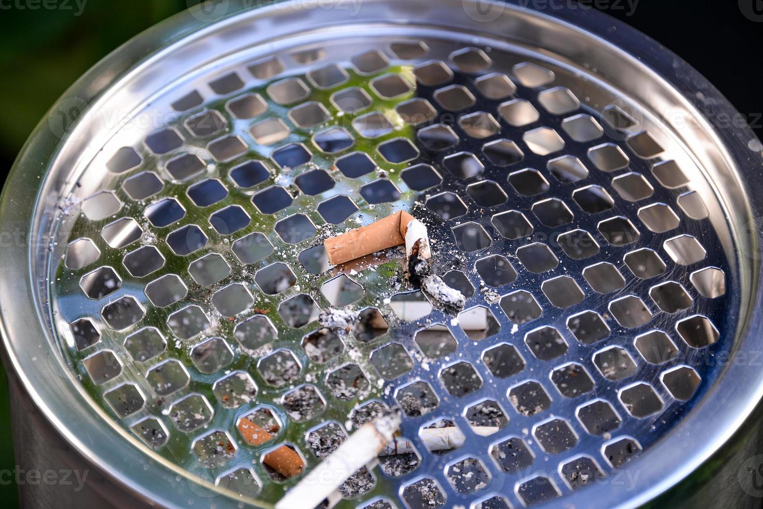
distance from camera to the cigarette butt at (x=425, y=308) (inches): 12
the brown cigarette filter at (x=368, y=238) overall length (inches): 1
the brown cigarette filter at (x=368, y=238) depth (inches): 12
